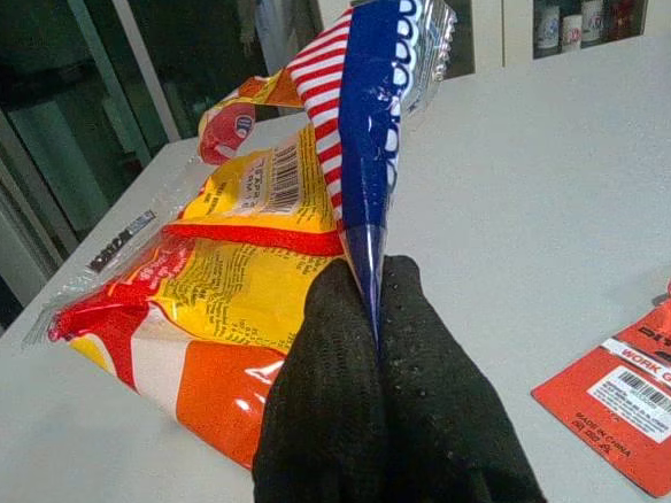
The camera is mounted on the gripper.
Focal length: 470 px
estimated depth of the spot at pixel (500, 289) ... 27 cm
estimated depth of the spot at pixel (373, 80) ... 10 cm
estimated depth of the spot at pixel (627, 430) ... 18 cm
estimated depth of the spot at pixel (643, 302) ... 24 cm
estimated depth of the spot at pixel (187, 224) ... 16 cm
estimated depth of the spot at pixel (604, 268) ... 26 cm
